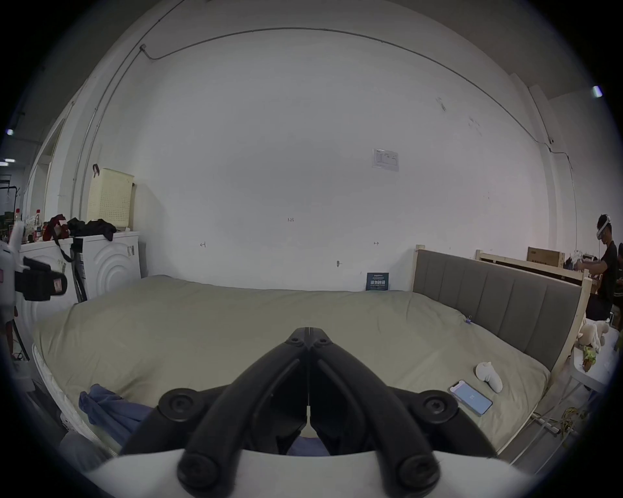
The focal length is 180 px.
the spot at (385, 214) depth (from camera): 1.239 metres
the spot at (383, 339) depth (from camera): 0.605 metres
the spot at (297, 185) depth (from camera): 1.183 metres
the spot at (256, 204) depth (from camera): 1.178 metres
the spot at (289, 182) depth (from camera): 1.178 metres
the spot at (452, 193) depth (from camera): 1.258 metres
